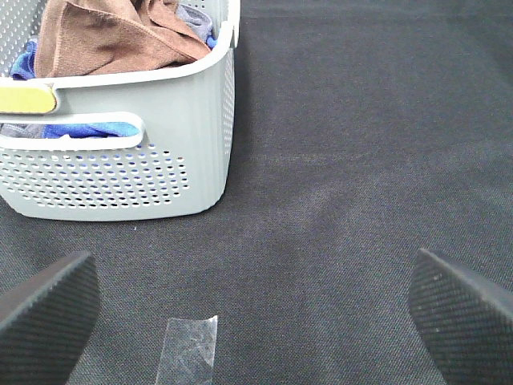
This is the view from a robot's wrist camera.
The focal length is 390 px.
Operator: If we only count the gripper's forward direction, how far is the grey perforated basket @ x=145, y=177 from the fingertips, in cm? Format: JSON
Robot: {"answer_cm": 23.4}
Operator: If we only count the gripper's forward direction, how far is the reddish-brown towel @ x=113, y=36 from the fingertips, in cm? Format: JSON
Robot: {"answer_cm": 37.1}
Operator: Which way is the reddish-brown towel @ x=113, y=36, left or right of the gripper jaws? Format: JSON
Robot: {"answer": "left"}
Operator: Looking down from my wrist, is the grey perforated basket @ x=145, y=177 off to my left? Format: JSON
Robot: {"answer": true}
